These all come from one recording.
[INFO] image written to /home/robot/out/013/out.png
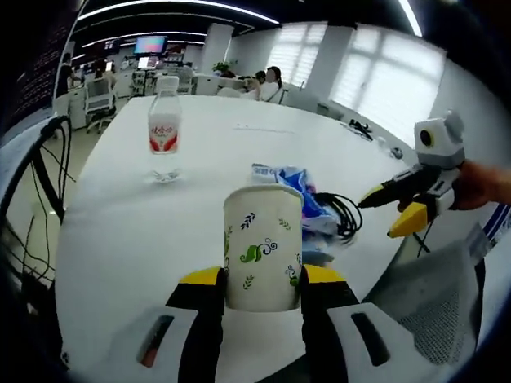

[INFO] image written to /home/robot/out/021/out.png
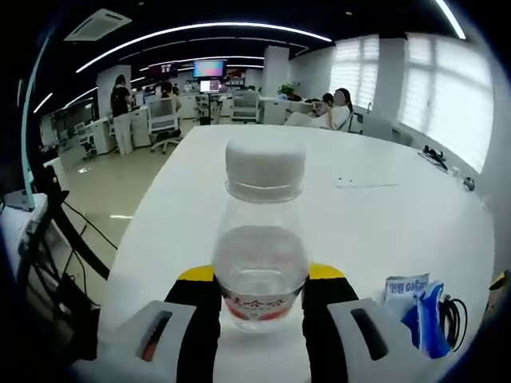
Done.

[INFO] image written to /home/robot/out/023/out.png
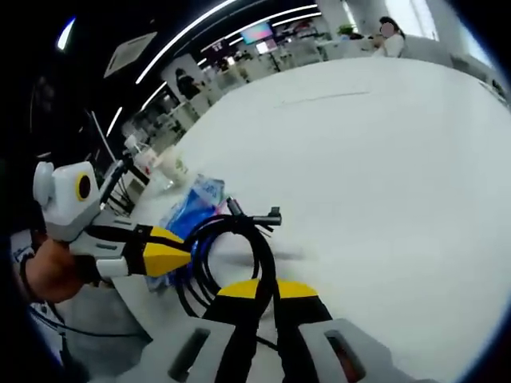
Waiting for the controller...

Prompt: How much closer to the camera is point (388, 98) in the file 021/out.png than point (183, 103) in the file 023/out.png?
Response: 104.5 cm

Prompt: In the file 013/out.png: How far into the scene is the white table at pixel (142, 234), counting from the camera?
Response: 19.3 cm

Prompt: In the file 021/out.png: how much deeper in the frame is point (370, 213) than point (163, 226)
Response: 5.9 cm

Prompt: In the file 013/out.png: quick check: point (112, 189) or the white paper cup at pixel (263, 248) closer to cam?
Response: the white paper cup at pixel (263, 248)

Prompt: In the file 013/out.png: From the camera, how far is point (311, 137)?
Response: 70.6 cm

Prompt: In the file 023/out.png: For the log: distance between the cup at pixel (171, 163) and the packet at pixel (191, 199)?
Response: 16.1 cm

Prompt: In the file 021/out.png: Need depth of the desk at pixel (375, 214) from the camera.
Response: 30.0 cm

